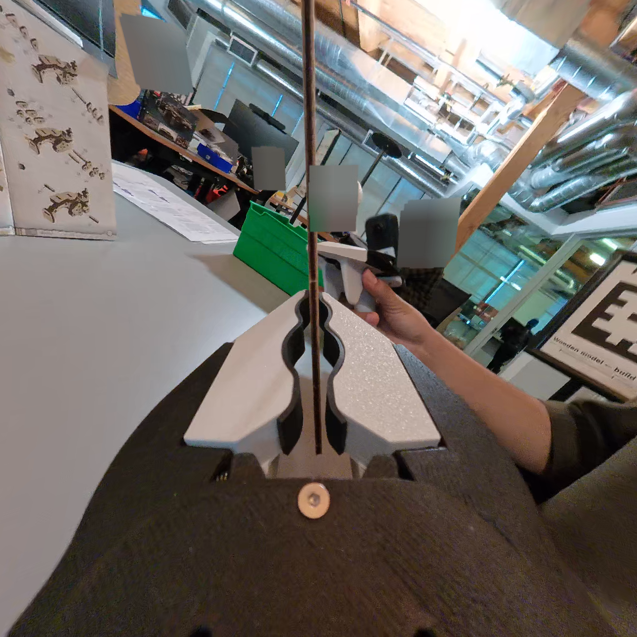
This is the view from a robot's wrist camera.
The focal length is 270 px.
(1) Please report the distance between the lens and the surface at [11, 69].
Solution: approximately 0.199 m
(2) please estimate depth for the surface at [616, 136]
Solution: approximately 1.899 m
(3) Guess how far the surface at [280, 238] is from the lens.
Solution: approximately 0.475 m
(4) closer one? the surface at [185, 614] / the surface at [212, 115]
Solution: the surface at [185, 614]
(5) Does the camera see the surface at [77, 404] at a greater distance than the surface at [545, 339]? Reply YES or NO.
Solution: NO
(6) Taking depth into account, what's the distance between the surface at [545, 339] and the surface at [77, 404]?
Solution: approximately 0.874 m
